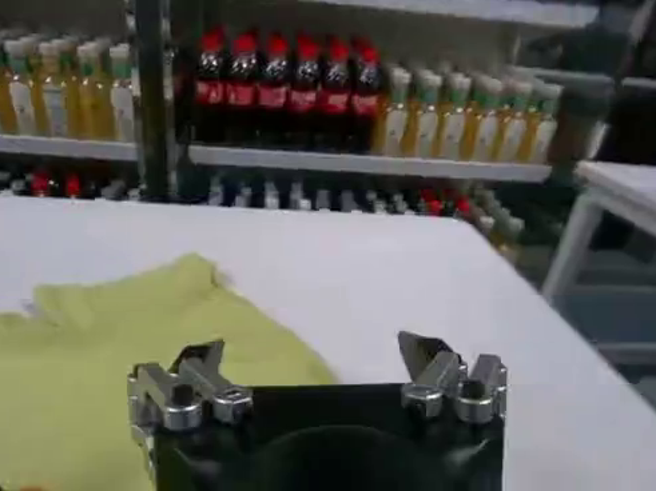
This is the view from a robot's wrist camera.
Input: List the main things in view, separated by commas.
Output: gripper, yellow-green cloth, white table, bottles, shelves
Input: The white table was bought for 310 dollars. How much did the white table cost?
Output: 310 dollars
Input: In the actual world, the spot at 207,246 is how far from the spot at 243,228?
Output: Best guess: 5.9 centimetres.
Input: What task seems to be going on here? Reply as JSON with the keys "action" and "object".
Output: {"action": "handling or folding", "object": "yellow-green cloth"}
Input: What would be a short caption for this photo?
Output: Gripper over a crumpled yellow-green cloth
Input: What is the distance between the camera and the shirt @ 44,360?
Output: The camera is 28.9 centimetres from the shirt @ 44,360.
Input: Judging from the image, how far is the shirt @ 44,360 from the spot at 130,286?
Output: It's about 10.2 centimetres.
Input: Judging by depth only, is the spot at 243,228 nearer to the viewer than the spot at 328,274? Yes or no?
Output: no
